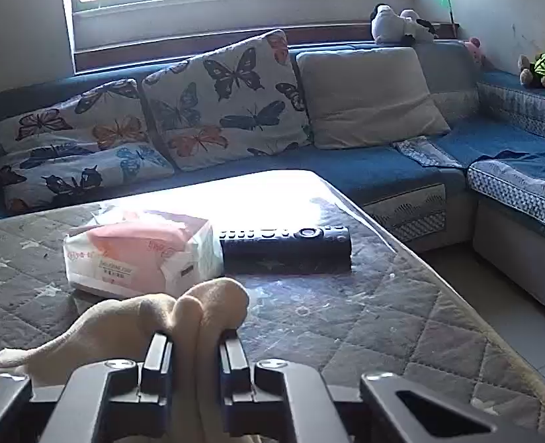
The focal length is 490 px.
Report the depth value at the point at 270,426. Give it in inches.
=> 3.6 in.
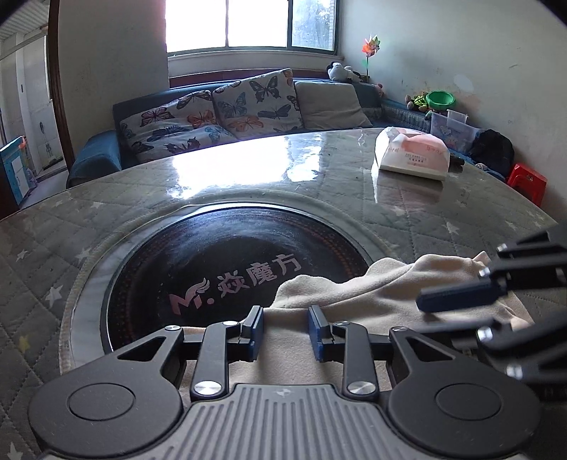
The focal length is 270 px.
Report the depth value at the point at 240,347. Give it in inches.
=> 3.9 in.
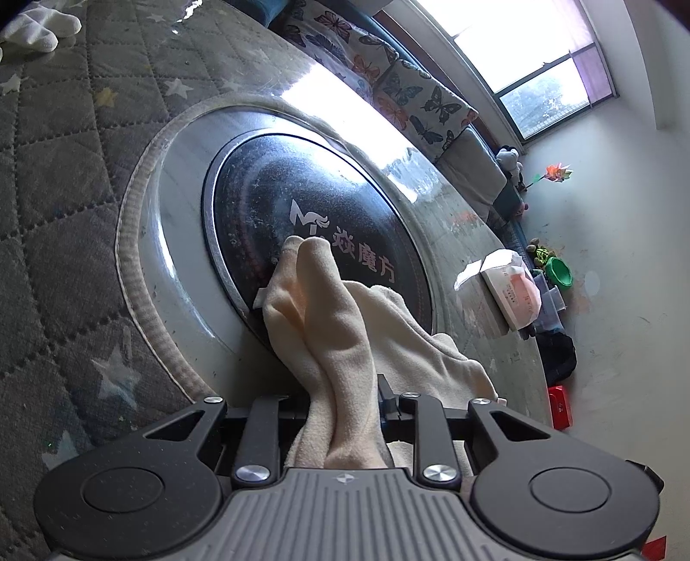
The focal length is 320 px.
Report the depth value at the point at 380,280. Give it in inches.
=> 10.2 in.
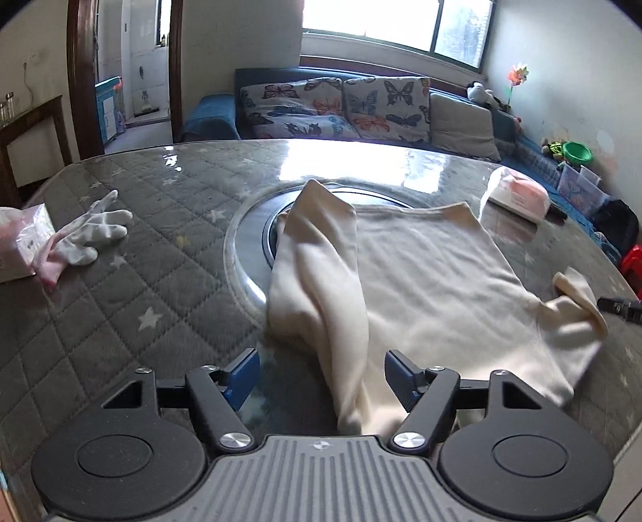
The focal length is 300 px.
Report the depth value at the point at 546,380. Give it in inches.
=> 8.2 in.
